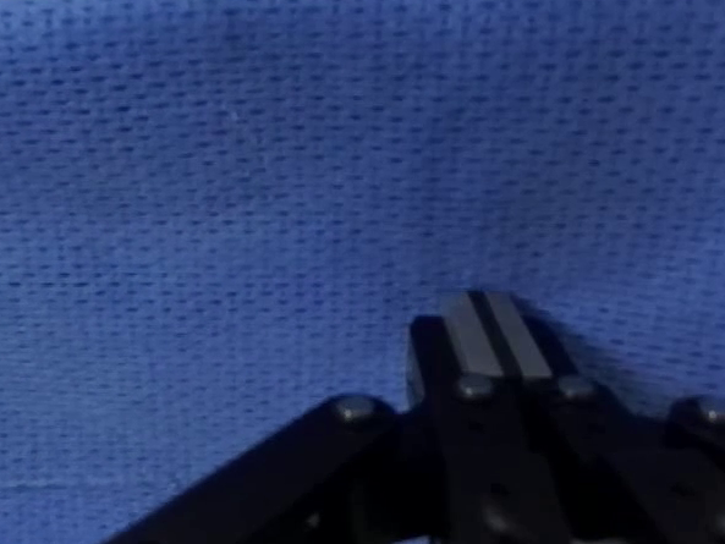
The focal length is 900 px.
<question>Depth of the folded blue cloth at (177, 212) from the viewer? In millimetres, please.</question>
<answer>That's 166 millimetres.</answer>
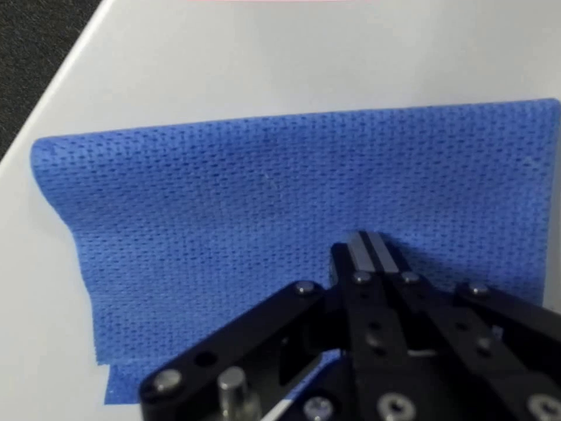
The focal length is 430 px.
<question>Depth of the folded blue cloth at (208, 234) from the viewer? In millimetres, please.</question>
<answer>That's 177 millimetres.</answer>
